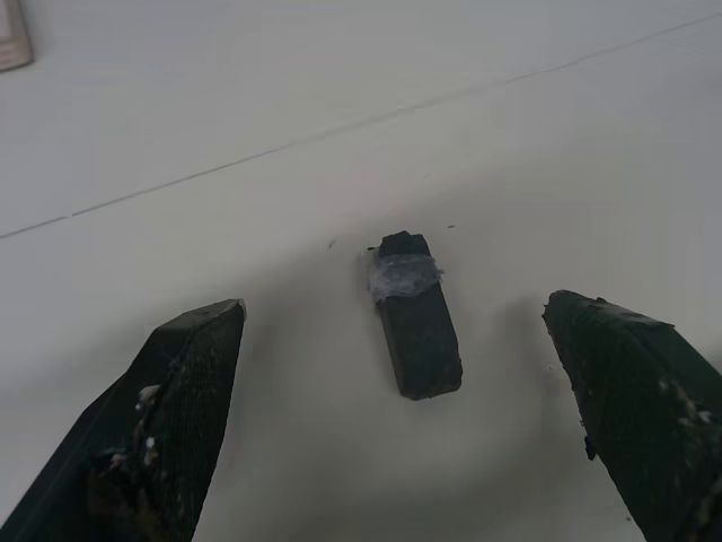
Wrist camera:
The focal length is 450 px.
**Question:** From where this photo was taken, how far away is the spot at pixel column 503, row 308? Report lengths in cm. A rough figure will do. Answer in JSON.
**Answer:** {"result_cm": 12}

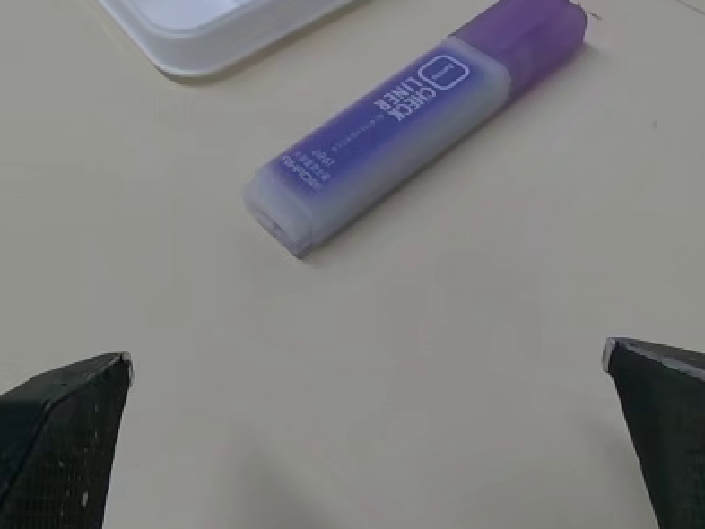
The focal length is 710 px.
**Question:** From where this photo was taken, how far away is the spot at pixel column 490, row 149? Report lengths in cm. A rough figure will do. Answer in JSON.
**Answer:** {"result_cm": 20}

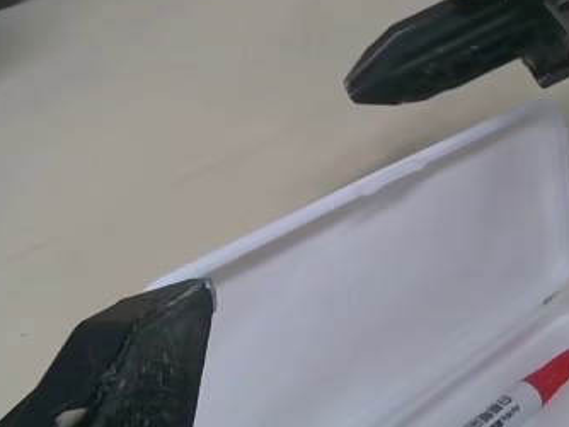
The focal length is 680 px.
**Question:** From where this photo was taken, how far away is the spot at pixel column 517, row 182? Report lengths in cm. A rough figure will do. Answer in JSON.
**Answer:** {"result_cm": 28}

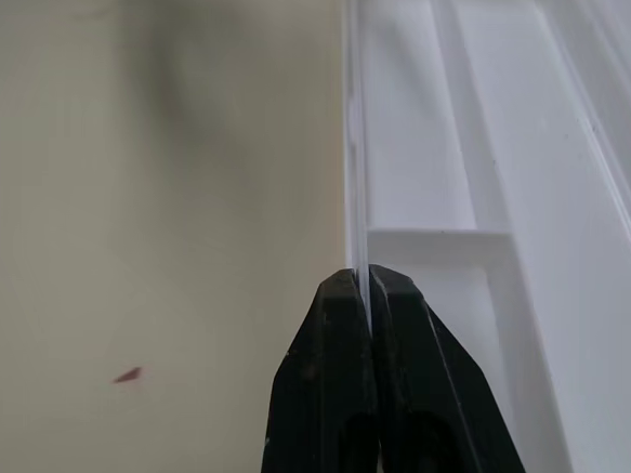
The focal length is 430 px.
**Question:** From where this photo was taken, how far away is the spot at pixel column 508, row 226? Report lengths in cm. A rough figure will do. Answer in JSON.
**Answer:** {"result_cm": 13}

